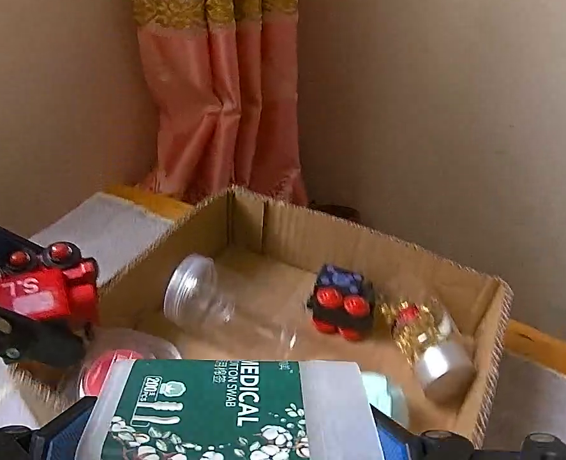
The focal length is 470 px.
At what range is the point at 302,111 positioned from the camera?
99.2cm

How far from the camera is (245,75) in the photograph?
2.318 ft

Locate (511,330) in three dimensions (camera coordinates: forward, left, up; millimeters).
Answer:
(399, -215, -85)

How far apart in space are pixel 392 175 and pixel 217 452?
0.914 meters

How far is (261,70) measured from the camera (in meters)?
0.741

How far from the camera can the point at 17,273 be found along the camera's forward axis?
19.3cm

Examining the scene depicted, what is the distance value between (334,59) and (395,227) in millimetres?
375

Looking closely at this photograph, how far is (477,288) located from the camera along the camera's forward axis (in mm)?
355

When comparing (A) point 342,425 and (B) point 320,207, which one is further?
(B) point 320,207

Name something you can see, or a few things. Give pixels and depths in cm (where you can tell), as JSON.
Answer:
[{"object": "cotton swab tub", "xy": [226, 434], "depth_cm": 9.8}, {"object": "pink curtain", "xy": [219, 70], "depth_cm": 66.7}, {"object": "clear jar", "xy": [219, 306]}, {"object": "silver cap", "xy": [445, 369], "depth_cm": 29.4}]

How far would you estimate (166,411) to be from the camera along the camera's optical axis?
0.335 feet

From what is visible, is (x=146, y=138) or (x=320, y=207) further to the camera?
(x=320, y=207)

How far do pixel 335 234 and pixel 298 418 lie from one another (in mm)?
297

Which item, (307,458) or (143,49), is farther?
(143,49)

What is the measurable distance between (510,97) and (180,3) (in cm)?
56.0

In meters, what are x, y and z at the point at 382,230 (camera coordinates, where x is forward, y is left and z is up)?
(1.032, -0.219, 0.003)

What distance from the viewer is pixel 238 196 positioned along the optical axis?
414 mm

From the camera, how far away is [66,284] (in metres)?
0.191
